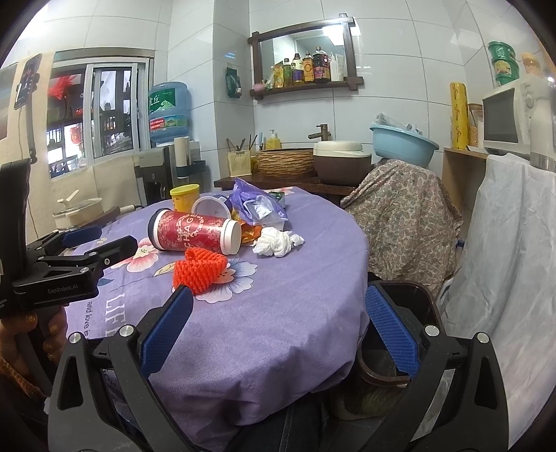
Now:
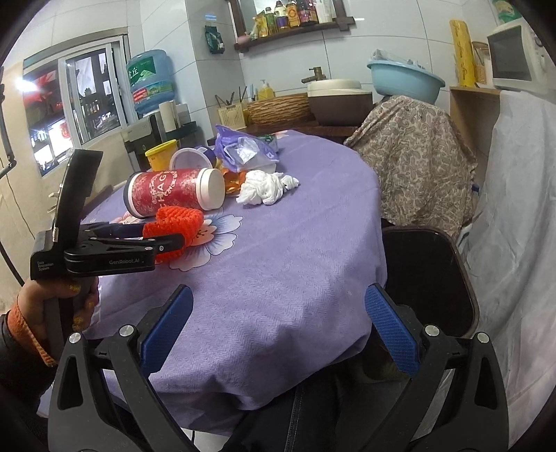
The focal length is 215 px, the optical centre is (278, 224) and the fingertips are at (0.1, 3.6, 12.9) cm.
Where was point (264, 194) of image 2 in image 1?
[276, 248]
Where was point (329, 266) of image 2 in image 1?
[326, 308]
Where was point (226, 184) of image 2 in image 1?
[242, 233]
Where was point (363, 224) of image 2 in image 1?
[353, 279]
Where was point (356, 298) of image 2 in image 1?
[344, 333]
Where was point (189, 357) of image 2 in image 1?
[220, 368]
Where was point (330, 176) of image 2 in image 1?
[329, 237]
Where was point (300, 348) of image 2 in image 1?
[302, 367]
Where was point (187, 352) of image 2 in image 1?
[218, 364]
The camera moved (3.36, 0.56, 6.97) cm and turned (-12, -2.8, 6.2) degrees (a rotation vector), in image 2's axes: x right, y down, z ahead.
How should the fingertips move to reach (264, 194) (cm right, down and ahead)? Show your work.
Match in image 1: (276, 248)
Lens distortion: small
Corrected for the turn = (276, 248) rotated by (12, 2.8, -6.2) degrees = (287, 202)
Disparity in x = 287 − 264 = 23 px
Pixels from centre = 287 − 278 = 9 px
Depth = (focal length × move right − pixels from centre × move ahead) ÷ disparity = (215 × 3.36 − 9 × 6.97) ÷ 23 = (722.4 − 62.73) ÷ 23 = 659.67 ÷ 23 = 28.7 cm
Right of the camera = (x − centre x) × depth ÷ focal length = (264 − 278) × 28.7 ÷ 215 = -1.9 cm
Down from the camera = (y − centre y) × depth ÷ focal length = (194 − 224) × 28.7 ÷ 215 = -4.0 cm
From the fingertips = (right, down, depth) − fingertips = (-1.9, -4.0, 28.7) − (0.1, 3.6, 12.9) = (-2.0, -7.6, 15.8) cm
Is that point where the fingertips would close? no
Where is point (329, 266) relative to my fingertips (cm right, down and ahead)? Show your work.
Match in image 1: (326, 308)
Lens distortion: too large to triangulate
Depth by eye ≈ 19.0 cm
Right of the camera = (x − centre x) × depth ÷ focal length = (329 − 278) × 19.0 ÷ 215 = 4.5 cm
Down from the camera = (y − centre y) × depth ÷ focal length = (266 − 224) × 19.0 ÷ 215 = 3.7 cm
From the fingertips = (right, down, depth) − fingertips = (4.5, 3.7, 19.0) − (0.1, 3.6, 12.9) = (4.4, 0.1, 6.1) cm
Is that point where the fingertips would close? no
